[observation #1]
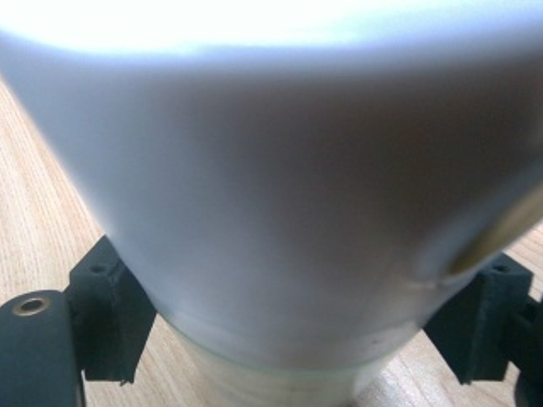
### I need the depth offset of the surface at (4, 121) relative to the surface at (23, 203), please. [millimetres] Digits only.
36

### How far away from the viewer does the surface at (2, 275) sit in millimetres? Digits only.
145

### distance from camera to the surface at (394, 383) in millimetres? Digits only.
119

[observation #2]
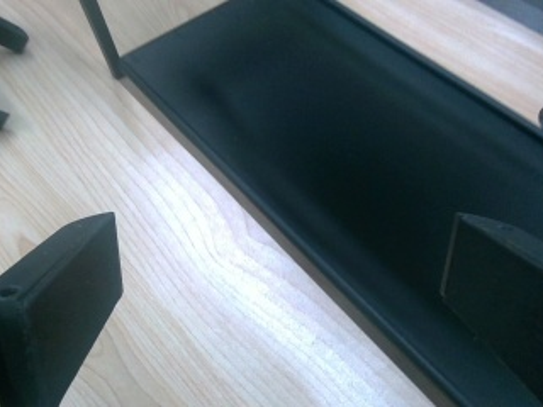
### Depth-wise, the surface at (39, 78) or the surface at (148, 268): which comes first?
surface at (148, 268)

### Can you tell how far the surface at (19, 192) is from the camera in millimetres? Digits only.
262

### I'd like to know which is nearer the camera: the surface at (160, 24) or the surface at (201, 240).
surface at (201, 240)

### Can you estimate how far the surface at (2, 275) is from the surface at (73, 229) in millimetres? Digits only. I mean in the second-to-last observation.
33

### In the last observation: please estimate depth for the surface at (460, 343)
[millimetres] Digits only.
223

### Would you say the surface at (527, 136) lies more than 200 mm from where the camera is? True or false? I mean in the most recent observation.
True.

